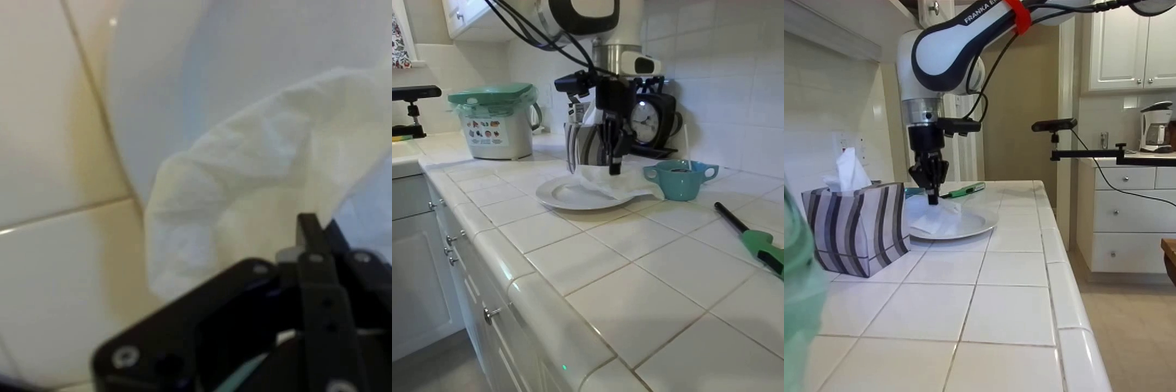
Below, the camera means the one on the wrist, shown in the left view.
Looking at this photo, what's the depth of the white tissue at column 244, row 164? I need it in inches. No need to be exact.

It's roughly 7 in from the lens.

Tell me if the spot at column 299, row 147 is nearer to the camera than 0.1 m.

no

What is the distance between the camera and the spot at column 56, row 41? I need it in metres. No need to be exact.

Somewhere near 0.20 m.

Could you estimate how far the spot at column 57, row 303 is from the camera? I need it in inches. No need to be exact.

Estimated at 10 in.

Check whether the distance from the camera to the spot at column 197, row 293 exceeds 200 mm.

no

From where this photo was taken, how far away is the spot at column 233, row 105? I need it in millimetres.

Maybe 198 mm.

